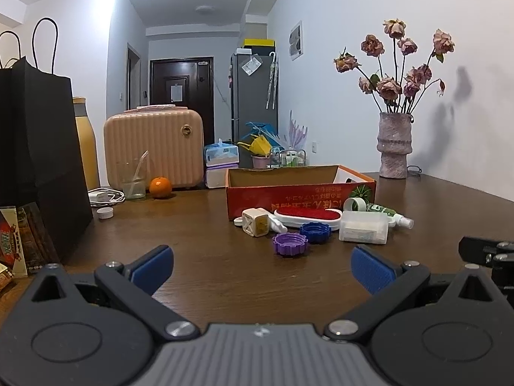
How wide is the purple cap at (288, 243), so I know how far to open the claw (cm)? Tell me briefly.

roughly 5.1 cm

Which of the two, the orange at (161, 187) or the red cardboard box at (315, 187), is further from the camera? Answer in a sentence.

The orange is further away.

